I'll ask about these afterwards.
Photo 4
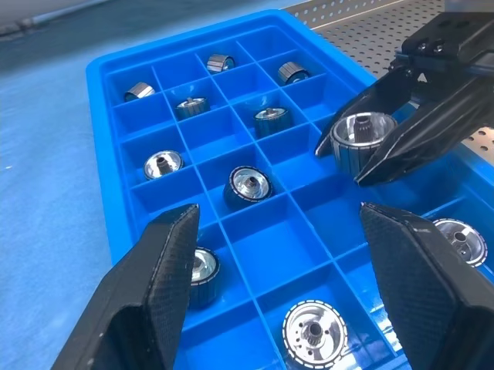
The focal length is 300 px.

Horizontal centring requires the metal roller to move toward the left.
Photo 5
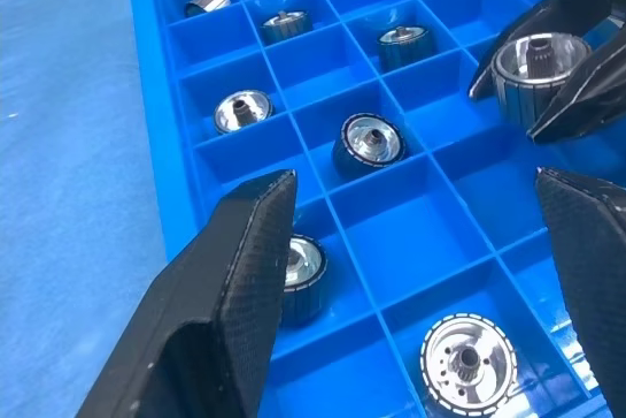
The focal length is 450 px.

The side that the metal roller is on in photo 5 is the right.
